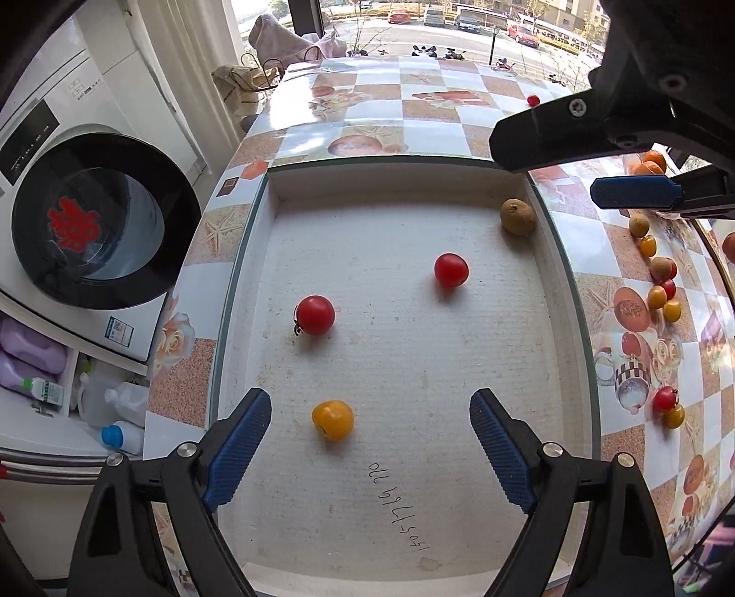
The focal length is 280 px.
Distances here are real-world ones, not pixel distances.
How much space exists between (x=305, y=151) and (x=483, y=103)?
249 millimetres

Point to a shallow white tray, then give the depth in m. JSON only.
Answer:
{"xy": [546, 256], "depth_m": 0.170}

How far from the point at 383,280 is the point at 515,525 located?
0.182 m

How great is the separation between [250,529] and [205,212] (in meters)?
0.272

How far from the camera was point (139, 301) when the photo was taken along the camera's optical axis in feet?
1.890

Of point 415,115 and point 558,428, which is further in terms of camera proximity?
point 415,115

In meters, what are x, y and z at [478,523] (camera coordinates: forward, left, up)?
(0.123, -0.063, -0.122)

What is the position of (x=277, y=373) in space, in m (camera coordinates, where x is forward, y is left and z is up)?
(0.166, 0.057, -0.037)

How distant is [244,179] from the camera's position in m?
0.242

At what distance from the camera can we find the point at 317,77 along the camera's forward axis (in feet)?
1.086

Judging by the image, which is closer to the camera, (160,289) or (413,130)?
(413,130)

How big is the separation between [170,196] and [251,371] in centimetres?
45.1

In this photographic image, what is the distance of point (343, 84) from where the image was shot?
315mm

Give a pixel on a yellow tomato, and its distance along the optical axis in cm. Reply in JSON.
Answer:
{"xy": [332, 419], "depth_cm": 13.7}

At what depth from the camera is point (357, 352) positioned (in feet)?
0.549

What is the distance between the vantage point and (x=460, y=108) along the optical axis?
272mm

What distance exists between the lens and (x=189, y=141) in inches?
36.63

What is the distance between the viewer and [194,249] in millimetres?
216

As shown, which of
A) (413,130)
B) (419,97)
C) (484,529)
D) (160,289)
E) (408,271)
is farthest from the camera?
(160,289)

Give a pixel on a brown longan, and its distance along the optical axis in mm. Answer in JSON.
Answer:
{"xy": [517, 216], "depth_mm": 177}
